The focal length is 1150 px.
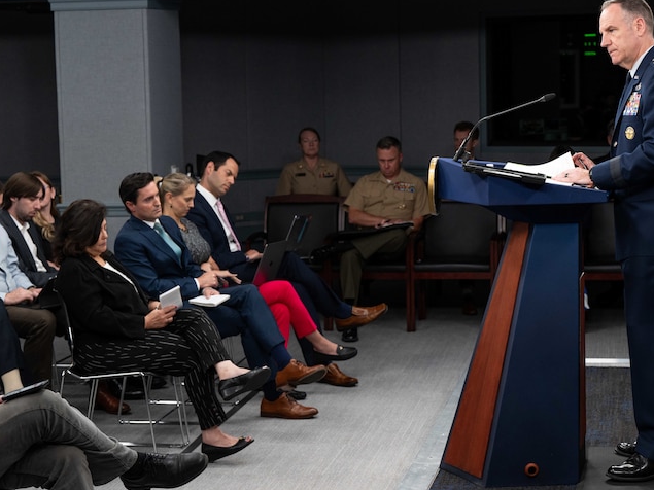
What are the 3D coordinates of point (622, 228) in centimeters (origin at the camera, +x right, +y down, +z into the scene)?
(106, -6, 412)

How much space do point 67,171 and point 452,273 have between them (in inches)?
106

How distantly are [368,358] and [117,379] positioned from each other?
67.8 inches

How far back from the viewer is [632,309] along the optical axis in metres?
4.10

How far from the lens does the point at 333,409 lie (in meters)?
5.73

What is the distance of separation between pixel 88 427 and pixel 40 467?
191mm

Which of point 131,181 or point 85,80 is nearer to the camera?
point 131,181

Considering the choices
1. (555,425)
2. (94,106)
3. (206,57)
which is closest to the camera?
(555,425)

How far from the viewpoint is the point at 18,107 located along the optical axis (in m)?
10.2

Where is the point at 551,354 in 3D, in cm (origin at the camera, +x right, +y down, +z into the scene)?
(82, 40, 418)

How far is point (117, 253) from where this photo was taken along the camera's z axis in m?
5.50

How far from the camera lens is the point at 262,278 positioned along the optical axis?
6033mm

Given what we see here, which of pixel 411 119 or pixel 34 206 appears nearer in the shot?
pixel 34 206

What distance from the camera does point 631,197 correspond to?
13.3ft

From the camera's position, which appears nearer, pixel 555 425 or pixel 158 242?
pixel 555 425

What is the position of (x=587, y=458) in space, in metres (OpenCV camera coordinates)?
(1.02, 0.84, 4.49)

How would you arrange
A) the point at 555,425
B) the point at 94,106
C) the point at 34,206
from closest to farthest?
the point at 555,425 < the point at 34,206 < the point at 94,106

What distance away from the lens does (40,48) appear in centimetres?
1013

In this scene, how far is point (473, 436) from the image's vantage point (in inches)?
171

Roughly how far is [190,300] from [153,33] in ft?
9.09

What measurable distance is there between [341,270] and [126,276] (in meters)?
2.64

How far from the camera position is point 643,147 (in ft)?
12.8

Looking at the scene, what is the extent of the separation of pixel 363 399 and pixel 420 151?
176 inches
